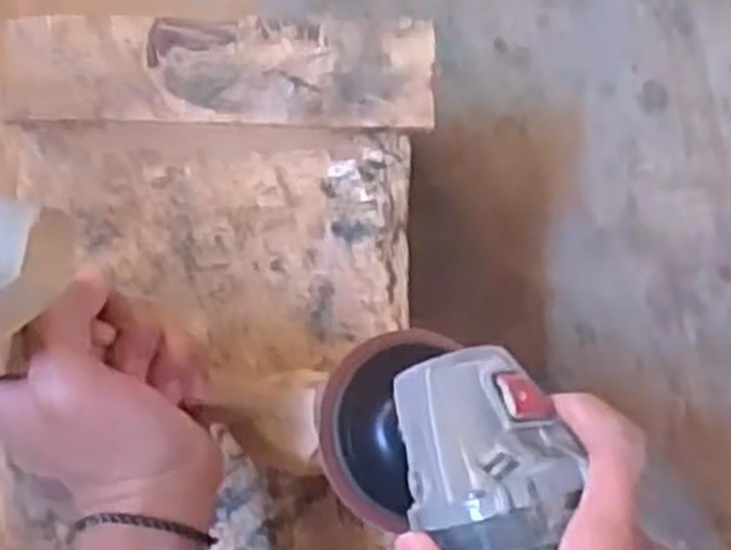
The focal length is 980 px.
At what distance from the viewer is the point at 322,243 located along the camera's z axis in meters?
0.51

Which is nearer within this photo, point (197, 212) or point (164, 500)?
point (164, 500)

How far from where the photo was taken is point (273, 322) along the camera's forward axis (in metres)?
0.51

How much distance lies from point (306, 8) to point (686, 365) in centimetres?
36.3

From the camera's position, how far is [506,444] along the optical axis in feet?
1.25

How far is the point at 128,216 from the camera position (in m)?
0.52

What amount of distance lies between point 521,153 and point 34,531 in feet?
1.34

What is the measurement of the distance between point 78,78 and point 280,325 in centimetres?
17.1

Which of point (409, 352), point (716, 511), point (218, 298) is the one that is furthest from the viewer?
point (716, 511)

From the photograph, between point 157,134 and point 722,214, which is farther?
point 722,214

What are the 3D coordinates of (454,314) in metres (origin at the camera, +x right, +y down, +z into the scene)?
(0.060, 0.027, 0.669)

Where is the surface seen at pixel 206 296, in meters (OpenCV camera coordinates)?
(-0.084, 0.012, 0.512)

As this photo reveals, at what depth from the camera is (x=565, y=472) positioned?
1.207ft

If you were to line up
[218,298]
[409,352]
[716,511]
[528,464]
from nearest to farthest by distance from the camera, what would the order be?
[528,464] → [409,352] → [218,298] → [716,511]

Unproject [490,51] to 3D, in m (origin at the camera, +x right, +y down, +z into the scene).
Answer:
(0.089, -0.160, 0.705)

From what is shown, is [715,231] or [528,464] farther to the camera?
[715,231]

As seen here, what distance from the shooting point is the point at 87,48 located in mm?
518

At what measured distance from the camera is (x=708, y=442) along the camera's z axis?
66.0cm

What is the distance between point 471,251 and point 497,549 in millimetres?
346

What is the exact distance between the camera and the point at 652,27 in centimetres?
70.6

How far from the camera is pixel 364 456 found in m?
0.44

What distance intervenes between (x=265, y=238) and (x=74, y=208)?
105 mm
